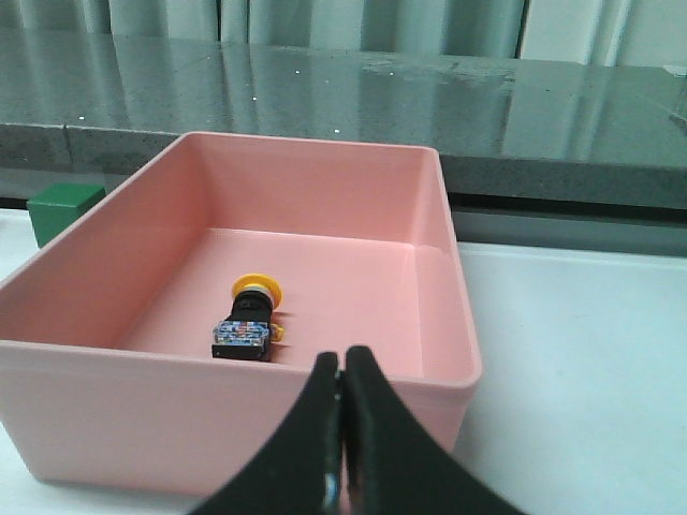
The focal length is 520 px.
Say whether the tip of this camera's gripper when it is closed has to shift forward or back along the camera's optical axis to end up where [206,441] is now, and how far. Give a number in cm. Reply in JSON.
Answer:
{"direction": "forward", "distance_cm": 13.5}

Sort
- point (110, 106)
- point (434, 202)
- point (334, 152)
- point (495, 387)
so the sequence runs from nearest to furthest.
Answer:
point (495, 387) → point (434, 202) → point (334, 152) → point (110, 106)

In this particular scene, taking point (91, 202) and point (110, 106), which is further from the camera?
point (110, 106)

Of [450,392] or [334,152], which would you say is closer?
[450,392]

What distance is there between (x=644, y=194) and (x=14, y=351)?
1.650ft

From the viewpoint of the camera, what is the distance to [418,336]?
0.39m

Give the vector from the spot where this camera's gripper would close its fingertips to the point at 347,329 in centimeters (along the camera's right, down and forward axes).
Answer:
(-0.1, 3.0, 27.1)

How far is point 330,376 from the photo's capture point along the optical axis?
9.9 centimetres

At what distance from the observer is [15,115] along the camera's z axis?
542 mm

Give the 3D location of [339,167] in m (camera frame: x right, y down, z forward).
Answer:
(-0.008, -0.073, 0.491)

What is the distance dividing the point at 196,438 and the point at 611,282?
382mm

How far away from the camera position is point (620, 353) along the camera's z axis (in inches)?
15.24

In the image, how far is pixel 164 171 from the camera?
1.435ft

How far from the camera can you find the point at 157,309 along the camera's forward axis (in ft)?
1.33

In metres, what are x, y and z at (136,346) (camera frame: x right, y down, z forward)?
(-0.147, 0.069, 0.367)

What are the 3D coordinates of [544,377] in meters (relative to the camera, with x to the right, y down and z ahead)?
(0.135, 0.090, 0.363)

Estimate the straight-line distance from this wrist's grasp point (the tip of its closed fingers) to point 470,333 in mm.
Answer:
144

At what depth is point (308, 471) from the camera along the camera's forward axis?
0.229ft

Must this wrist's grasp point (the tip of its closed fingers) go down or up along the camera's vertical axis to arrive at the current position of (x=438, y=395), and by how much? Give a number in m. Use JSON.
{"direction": "down", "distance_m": 0.031}

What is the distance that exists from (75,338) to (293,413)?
0.943 feet

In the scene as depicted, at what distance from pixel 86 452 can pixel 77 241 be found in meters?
0.13

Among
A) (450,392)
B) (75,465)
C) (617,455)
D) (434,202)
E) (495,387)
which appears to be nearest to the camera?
(450,392)

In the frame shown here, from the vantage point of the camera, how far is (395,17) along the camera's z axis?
95.9cm

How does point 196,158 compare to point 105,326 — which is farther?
point 196,158

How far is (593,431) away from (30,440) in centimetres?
31.2

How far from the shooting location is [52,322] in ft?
1.00

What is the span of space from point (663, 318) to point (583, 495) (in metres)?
0.21
